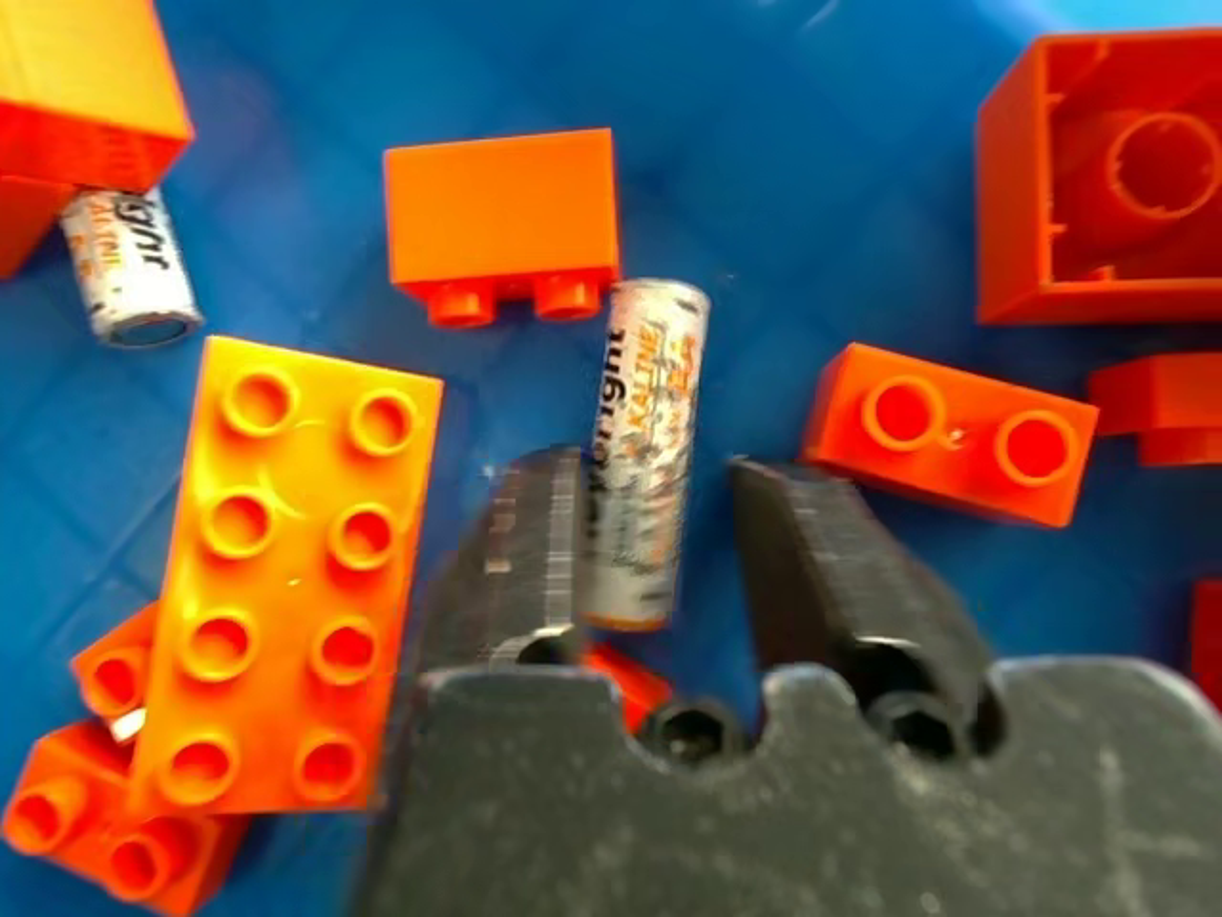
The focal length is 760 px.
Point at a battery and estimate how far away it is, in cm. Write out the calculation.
Pixel: (659, 316)
Endpoints: (620, 630), (662, 281)
Span in pixels = √((662 − 620)² + (630 − 281)²) = 352 px
Real span ≈ 4.9 cm
Distance from the camera = focal length × real span / span in pixels = 760 × 4.9 / 352 = 10.6 cm
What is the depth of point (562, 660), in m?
0.067
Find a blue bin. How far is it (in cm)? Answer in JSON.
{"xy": [795, 132], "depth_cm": 11.8}
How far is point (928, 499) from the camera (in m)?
0.108
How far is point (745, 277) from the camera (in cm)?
11.8
